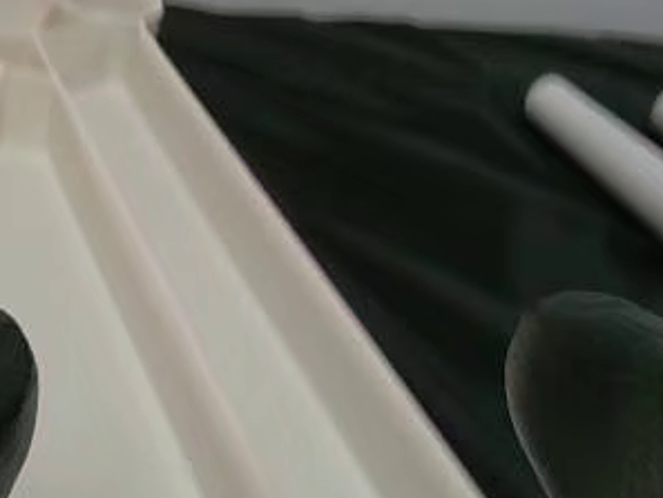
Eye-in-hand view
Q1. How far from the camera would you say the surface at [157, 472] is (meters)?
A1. Approximately 0.227 meters.

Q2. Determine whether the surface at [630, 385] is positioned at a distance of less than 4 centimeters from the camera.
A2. No.

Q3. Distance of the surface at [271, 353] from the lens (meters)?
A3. Roughly 0.266 meters from the viewpoint.

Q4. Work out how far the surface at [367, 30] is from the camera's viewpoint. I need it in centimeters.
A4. Looks like 58.6 centimeters.

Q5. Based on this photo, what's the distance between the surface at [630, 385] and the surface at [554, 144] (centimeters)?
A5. They're about 43.3 centimeters apart.

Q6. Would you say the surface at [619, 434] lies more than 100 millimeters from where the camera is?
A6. No.

